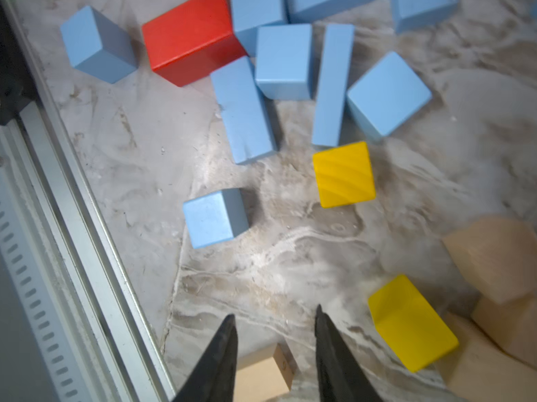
Would light from a torch held at the blue block near (98, 43) have to travel right or left across the picture to reach the red block near (191, 43)?
right
Does a push to the right in the image carry the blue cube near (214, 214) away from or toward the blue block near (98, 43)?
away from
